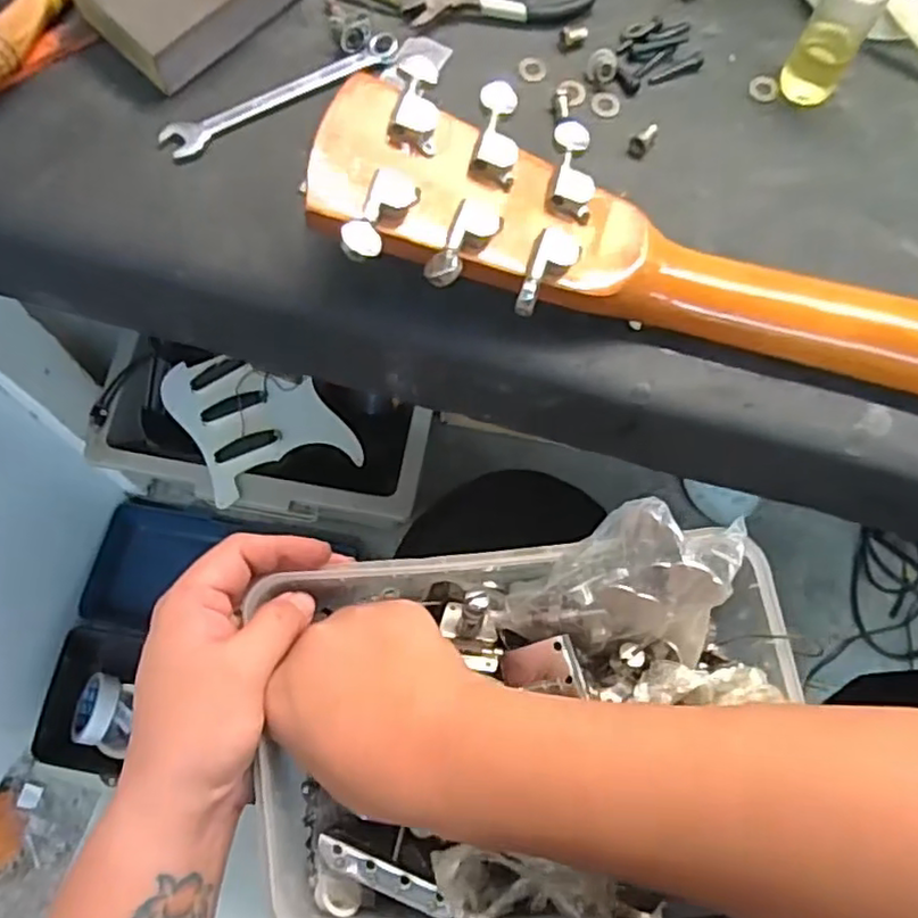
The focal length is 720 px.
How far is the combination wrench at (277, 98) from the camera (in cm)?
37.5
